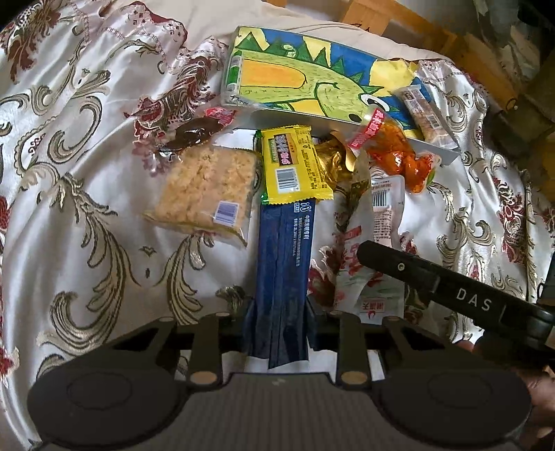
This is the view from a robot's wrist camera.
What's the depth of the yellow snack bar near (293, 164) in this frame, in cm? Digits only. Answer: 22.0
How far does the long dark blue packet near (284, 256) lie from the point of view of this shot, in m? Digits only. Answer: 0.172
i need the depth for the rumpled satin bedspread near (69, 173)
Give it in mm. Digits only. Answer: 132
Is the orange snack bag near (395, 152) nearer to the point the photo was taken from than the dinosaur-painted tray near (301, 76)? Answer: Yes.
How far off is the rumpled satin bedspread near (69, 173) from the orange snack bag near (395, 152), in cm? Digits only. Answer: 31.9
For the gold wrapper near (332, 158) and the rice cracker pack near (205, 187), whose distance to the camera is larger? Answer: gold wrapper
